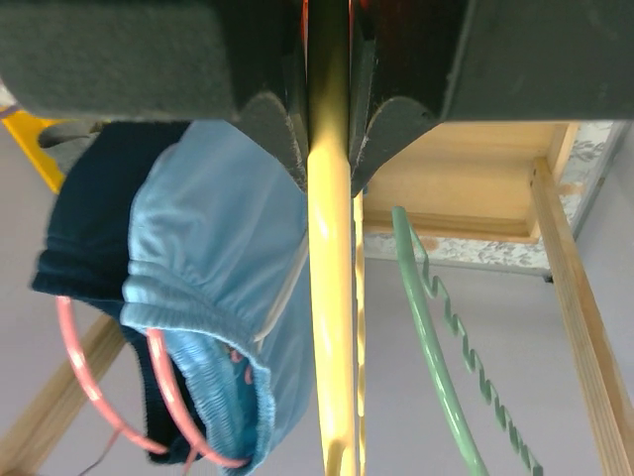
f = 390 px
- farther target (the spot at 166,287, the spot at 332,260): the spot at 166,287
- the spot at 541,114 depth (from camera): 3.4cm
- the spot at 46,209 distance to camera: 95.0cm
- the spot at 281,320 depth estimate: 48.9cm
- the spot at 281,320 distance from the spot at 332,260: 39.8cm
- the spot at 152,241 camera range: 27.2cm
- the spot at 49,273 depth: 29.8cm
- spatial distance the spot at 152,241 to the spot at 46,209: 88.7cm
